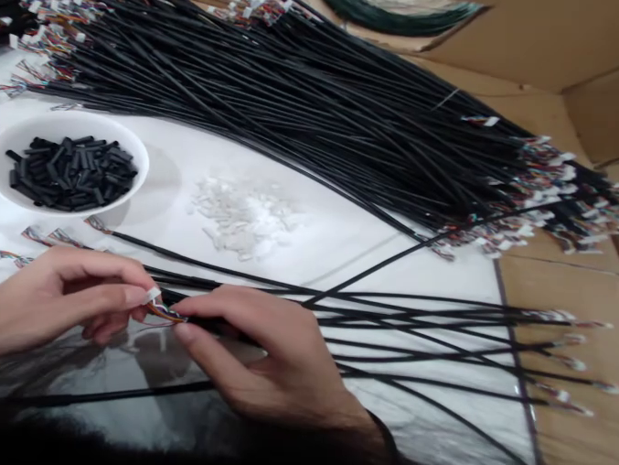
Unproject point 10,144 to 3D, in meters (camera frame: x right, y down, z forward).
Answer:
(-0.210, -0.085, 0.141)

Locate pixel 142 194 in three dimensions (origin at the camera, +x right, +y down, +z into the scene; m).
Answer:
(-0.141, -0.043, 0.227)

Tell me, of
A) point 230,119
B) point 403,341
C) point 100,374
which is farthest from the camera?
point 403,341

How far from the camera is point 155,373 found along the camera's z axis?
8.12 inches

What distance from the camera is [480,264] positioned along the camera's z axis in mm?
427

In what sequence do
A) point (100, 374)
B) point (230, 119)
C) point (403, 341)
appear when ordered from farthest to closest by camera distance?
1. point (403, 341)
2. point (230, 119)
3. point (100, 374)

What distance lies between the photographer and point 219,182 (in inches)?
10.50

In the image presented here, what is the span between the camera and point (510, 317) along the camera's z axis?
0.410 meters

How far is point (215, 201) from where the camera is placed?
26.2 cm

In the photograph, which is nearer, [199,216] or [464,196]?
[199,216]

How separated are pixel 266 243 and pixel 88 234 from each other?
163 mm

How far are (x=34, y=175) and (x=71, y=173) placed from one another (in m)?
0.029

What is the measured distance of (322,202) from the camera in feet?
1.099

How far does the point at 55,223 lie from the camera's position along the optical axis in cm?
18.3

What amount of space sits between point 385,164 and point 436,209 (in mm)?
85

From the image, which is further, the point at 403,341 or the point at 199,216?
the point at 403,341

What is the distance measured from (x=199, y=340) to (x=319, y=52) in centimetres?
41.1

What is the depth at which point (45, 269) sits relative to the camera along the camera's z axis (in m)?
0.115

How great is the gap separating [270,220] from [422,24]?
18.48 inches

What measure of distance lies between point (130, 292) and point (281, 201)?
7.84 inches

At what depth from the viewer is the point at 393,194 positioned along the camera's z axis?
37.5cm

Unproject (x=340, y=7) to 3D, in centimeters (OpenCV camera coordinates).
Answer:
(4.8, -42.1, 43.0)
